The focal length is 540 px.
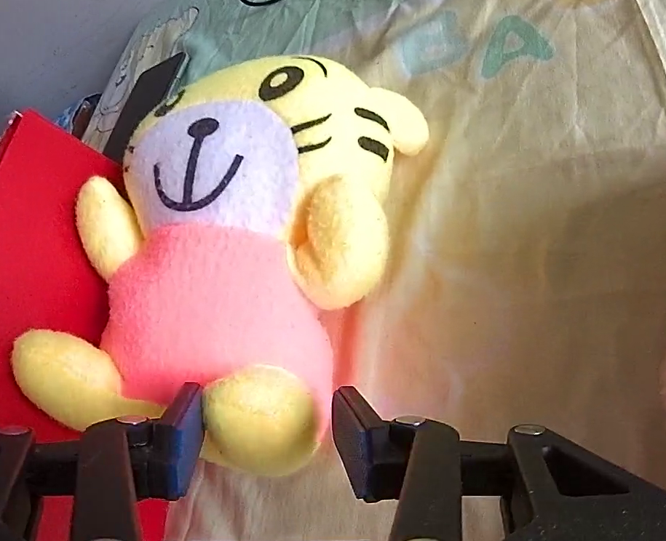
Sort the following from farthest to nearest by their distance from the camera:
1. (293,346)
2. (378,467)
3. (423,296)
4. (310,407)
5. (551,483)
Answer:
(423,296) → (293,346) → (310,407) → (378,467) → (551,483)

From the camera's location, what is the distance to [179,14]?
1.697ft

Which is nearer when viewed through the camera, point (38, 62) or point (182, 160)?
point (182, 160)

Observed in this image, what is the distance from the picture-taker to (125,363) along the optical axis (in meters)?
0.18

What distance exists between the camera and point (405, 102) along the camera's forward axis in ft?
0.71

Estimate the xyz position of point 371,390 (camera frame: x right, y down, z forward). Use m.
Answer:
(0.015, 0.044, 0.196)

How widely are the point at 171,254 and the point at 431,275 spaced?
0.10 m

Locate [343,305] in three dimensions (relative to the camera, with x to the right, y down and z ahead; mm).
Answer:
(4, 12, 186)

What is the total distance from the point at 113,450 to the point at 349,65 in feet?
0.85

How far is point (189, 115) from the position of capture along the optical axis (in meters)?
0.20

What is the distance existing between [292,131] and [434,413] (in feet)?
0.36

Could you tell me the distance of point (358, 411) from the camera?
118 mm

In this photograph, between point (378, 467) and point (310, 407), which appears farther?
point (310, 407)

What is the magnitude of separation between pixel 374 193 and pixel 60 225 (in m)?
0.14

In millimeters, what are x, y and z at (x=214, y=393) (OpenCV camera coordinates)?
(-33, 35, 148)

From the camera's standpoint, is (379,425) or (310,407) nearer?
(379,425)

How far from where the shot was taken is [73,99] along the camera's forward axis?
785 mm

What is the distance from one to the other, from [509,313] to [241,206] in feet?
0.32

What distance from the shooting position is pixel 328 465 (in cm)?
19.3

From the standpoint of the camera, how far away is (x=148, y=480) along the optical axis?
3.68 inches

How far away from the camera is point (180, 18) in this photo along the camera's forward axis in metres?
0.51

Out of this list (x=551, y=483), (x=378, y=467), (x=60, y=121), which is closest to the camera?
(x=551, y=483)

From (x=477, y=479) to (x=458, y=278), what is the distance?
0.368 feet
